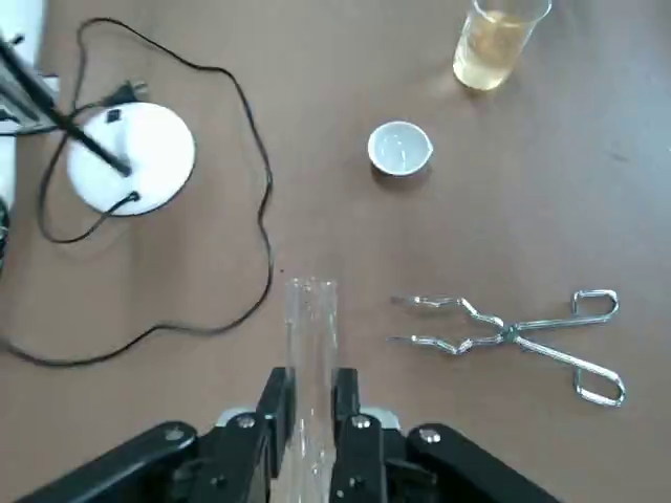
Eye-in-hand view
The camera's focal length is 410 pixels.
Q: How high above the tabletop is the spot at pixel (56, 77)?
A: About 0 mm.
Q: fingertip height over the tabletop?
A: About 243 mm.
